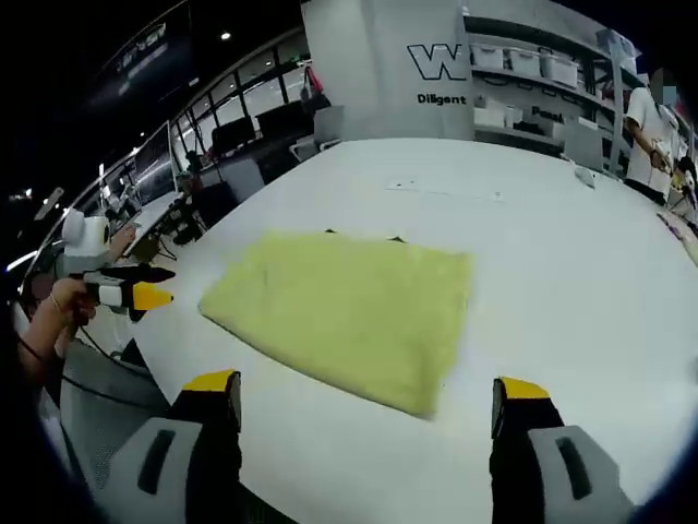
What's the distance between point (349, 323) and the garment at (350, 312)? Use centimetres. Going straight from point (349, 323) to the garment at (350, 312) covers 1.5 centimeters.
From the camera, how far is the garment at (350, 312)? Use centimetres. The distance between the lens and the garment at (350, 312) is 26.3 centimeters.
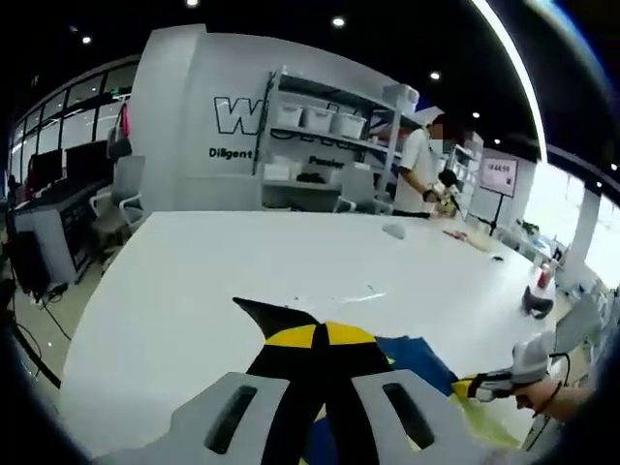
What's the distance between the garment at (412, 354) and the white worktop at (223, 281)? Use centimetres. Going straight from the garment at (412, 354) to the white worktop at (223, 281) covers 42.7 centimeters.
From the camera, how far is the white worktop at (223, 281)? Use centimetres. The distance between the lens and the white worktop at (223, 281) is 43.1 centimeters.
